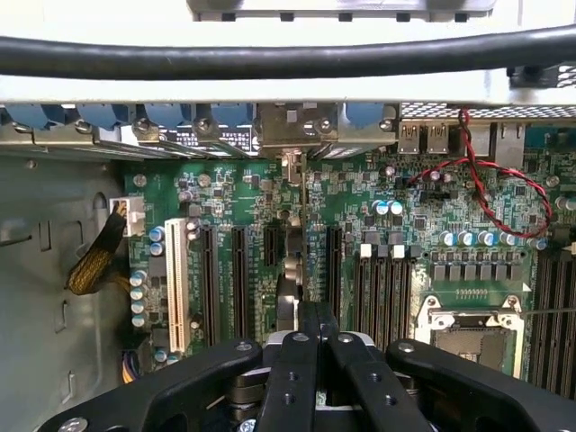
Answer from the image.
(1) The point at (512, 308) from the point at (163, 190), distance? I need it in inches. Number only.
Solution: 9.8
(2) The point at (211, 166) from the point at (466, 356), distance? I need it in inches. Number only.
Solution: 8.5
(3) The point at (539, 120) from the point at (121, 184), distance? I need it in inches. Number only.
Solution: 10.0
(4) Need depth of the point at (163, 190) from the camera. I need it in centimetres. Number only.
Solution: 23.0
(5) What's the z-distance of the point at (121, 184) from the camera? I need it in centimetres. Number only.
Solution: 23.6
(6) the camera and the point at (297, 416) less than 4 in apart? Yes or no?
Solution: yes
